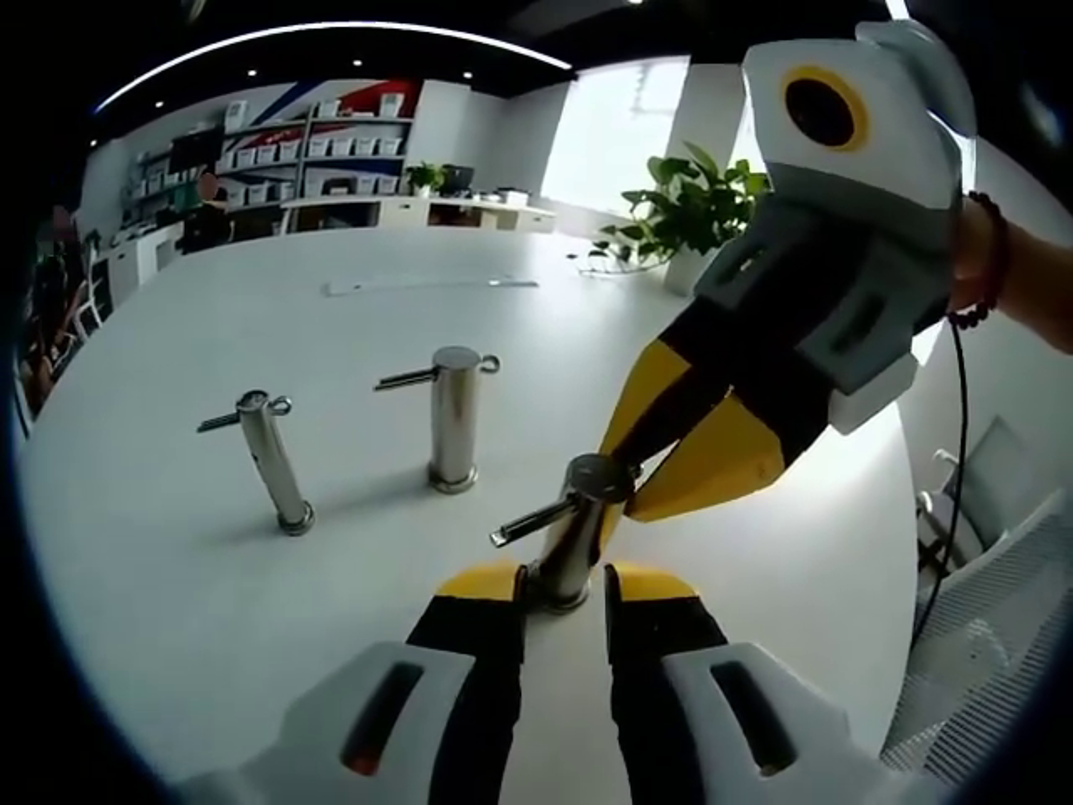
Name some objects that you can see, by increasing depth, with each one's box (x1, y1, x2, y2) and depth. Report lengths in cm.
1. green potted plant: [590, 143, 770, 295], 61.1 cm
2. white desk: [280, 195, 557, 233], 223.8 cm
3. green potted plant: [406, 161, 444, 198], 259.6 cm
4. white storage bin: [330, 138, 354, 156], 307.8 cm
5. white storage bin: [377, 176, 399, 195], 379.8 cm

